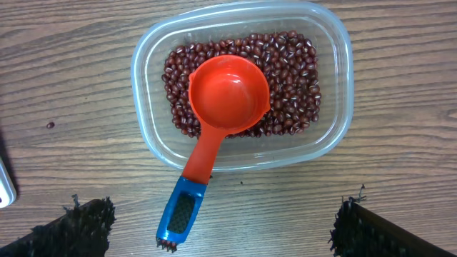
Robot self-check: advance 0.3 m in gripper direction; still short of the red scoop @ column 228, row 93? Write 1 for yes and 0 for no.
0
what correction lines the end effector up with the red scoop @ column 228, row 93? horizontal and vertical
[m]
Right 0.001 m, up 0.018 m.
